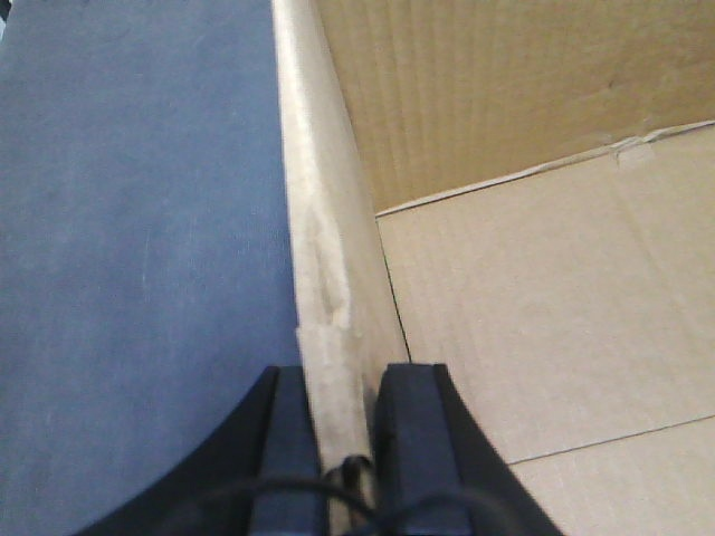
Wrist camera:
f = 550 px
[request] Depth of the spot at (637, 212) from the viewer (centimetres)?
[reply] 30.9
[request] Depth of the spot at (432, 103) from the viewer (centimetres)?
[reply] 26.2
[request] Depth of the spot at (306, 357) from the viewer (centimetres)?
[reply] 9.1
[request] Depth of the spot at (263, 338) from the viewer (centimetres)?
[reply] 42.5
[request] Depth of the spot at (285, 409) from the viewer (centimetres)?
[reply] 9.1
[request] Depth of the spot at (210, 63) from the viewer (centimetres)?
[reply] 62.3
